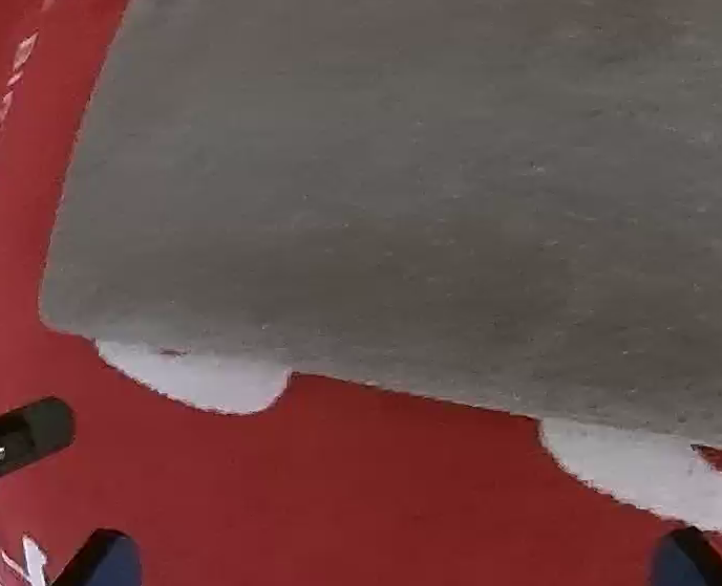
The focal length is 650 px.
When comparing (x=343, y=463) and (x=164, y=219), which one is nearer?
(x=343, y=463)

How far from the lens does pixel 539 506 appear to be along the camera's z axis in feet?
0.475

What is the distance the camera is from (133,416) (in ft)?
0.765

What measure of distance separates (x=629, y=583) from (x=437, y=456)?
59 millimetres

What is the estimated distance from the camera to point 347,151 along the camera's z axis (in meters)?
0.185

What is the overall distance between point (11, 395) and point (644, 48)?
1.052 feet

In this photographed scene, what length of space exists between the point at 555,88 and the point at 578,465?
94mm

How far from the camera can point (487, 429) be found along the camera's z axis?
155 millimetres

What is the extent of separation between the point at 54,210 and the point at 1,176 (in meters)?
0.101

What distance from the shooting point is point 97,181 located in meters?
0.249

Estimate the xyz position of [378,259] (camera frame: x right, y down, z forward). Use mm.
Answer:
(5, -9, 175)

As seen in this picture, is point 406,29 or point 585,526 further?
point 406,29

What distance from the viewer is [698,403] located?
126 millimetres

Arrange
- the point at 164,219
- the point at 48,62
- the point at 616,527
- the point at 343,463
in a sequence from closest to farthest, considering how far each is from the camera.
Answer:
the point at 616,527
the point at 343,463
the point at 164,219
the point at 48,62

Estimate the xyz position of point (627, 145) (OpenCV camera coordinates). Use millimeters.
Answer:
(63, -37, 143)

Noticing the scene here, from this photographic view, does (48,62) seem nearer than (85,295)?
No

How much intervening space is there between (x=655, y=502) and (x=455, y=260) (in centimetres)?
7.8

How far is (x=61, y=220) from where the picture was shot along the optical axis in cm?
26.0

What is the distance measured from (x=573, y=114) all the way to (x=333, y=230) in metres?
0.074

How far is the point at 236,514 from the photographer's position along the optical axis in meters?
0.196

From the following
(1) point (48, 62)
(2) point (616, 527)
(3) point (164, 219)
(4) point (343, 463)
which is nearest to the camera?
(2) point (616, 527)

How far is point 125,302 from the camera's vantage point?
228mm

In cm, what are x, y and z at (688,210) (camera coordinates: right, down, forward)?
(7.5, -2.1, 13.4)
